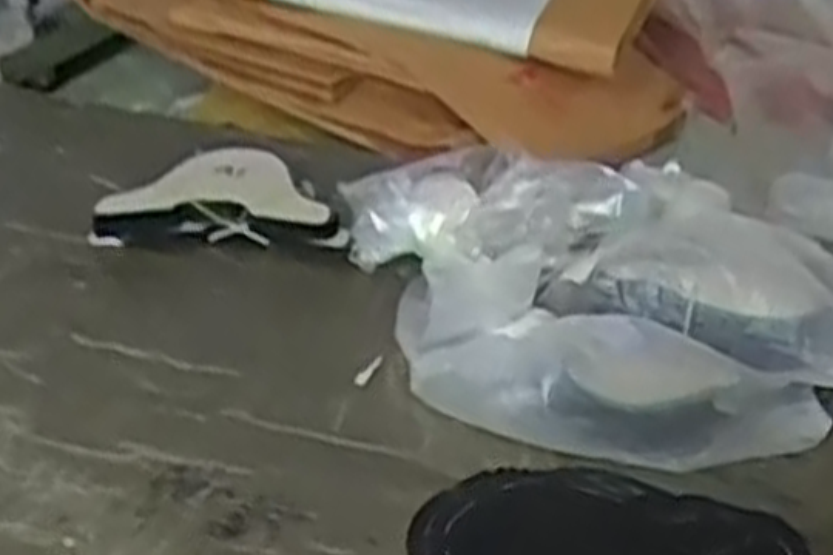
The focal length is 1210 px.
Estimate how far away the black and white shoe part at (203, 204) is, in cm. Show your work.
Edge pixels: (92, 210), (338, 214)
Real size ≈ 15.3 cm
Size in the image = √((338 − 92)² + (214 − 210)²) = 246 px
Depth = focal length × real size / size in the image = 1210 × 15.3 / 246 = 75.3 cm
